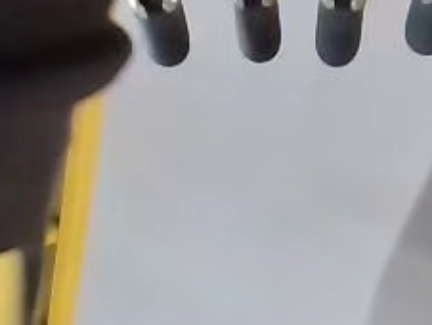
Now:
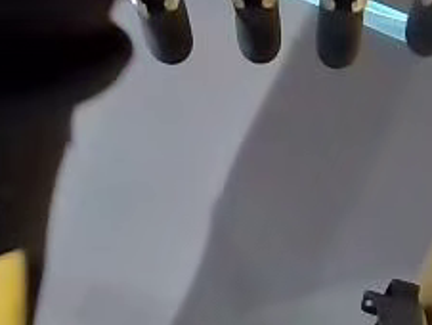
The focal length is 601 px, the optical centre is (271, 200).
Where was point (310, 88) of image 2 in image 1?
out of view
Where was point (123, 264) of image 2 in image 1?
[357, 147]
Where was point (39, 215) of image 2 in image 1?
on the gripper
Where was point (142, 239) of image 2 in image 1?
[376, 118]
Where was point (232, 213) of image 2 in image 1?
out of view
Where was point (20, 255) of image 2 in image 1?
on the gripper
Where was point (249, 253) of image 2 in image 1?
out of view
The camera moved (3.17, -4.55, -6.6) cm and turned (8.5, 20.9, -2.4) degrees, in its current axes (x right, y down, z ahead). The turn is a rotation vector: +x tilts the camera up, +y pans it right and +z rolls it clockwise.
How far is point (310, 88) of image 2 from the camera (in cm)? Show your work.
Match in image 1: out of view, so can't triangulate
Depth by eye ≈ 81.3 cm
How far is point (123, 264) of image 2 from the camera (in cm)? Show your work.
Match in image 1: (357, 147)
Lens distortion: small
Corrected for the turn = (357, 147) rotated by (-8.5, -20.9, 2.4) degrees = (135, 236)
Parallax in y = 236 − 264 = -28 px
Pixels from centre = 236 − 200 = 36 px
Depth = (focal length × move down − pixels from centre × move ahead) / parallax = (601 × (-4.55) − 36 × (-6.6)) / (-28) = (-2734.55 − (-237.6)) / (-28) = -2496.95 / (-28) = 89.2 cm
